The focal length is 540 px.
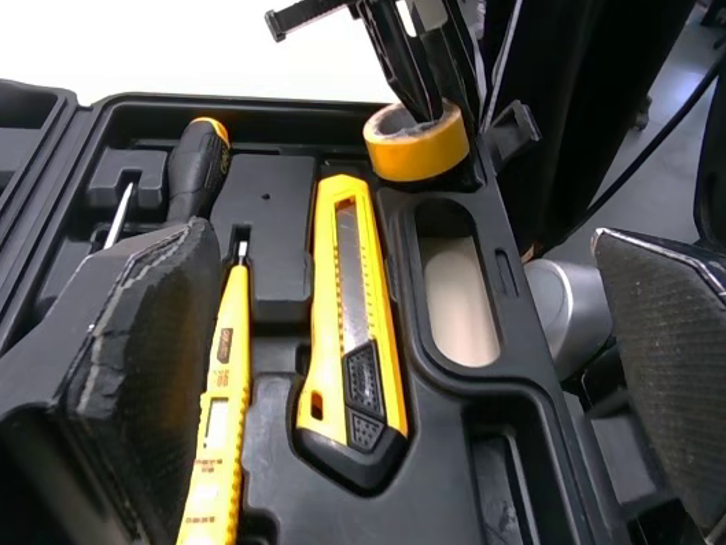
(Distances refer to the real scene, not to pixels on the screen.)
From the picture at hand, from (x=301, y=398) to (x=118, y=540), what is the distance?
11.1 cm

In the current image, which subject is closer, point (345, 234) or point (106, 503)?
point (106, 503)

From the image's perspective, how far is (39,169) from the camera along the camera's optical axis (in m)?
0.221

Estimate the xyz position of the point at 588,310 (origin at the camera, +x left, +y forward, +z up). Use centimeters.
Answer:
(-15.9, 37.6, -2.7)

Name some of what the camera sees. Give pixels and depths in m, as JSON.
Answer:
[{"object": "utility knife", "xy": [350, 324], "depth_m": 0.195}]

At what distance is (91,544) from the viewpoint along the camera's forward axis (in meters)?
0.063

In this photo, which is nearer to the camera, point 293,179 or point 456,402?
point 456,402

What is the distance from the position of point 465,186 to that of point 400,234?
4.5 centimetres

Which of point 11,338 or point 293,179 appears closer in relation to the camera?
point 11,338

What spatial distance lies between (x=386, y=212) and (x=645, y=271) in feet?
0.527

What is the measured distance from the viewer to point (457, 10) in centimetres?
22.2

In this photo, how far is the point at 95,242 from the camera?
217 millimetres

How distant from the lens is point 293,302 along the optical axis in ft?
0.644

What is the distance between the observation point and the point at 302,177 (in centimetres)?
24.7

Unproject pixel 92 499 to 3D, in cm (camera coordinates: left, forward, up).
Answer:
(3.1, 6.1, -2.6)

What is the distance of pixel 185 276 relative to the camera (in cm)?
7.7

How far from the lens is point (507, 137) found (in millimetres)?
258

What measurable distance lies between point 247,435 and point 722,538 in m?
0.129
